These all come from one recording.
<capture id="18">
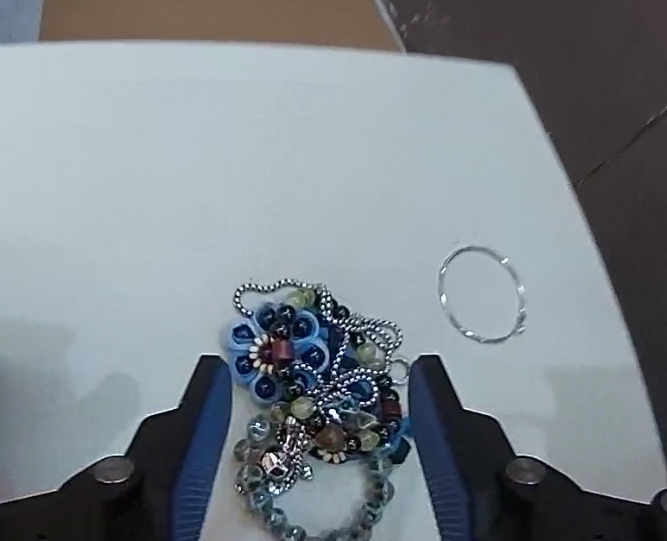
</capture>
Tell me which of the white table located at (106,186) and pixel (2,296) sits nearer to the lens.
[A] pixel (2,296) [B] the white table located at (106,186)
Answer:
A
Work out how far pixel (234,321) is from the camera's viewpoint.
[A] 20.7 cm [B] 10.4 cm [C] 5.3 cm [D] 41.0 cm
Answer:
A
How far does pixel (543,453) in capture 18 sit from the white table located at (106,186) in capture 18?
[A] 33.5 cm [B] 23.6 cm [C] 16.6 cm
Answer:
B
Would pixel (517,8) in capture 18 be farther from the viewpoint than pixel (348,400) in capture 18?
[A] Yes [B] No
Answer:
A
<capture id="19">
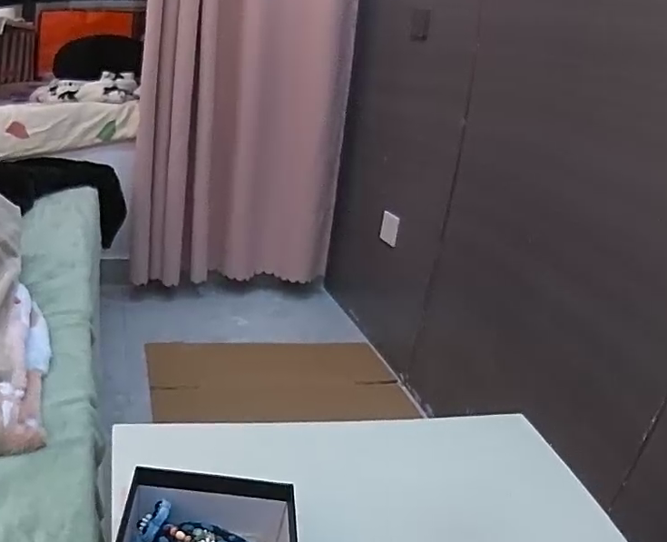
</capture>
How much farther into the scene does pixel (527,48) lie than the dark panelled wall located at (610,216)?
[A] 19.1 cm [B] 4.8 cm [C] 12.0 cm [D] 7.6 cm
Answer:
A
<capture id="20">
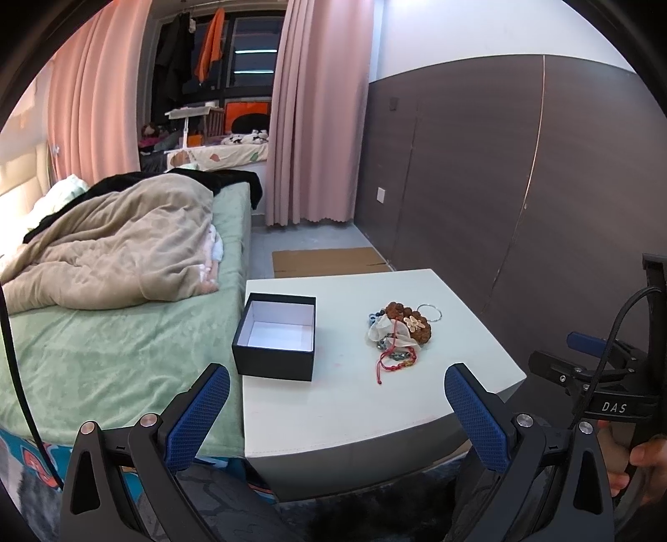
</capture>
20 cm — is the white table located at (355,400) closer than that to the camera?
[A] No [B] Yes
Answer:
A
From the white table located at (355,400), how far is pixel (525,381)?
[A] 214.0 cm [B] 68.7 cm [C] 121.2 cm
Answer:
B
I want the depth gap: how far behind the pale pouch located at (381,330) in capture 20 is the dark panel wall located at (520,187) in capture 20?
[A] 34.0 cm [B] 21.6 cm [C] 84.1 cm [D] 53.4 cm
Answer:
B
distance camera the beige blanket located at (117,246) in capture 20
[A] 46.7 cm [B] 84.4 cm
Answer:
A
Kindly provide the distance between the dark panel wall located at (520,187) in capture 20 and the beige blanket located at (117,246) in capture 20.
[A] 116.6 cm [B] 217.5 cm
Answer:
A
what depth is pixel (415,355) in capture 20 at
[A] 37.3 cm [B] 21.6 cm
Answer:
A
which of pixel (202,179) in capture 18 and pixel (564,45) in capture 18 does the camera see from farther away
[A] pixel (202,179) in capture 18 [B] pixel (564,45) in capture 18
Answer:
B
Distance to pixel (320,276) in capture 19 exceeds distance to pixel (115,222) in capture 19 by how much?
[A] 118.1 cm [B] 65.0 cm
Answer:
B
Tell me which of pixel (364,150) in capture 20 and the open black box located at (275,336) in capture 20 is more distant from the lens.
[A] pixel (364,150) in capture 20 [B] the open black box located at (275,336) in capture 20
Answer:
A
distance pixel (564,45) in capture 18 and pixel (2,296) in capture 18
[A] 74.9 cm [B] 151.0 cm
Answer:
A
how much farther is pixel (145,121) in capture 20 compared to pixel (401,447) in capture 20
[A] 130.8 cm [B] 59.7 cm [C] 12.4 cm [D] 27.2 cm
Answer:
A
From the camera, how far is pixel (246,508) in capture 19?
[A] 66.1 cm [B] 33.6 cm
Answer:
B
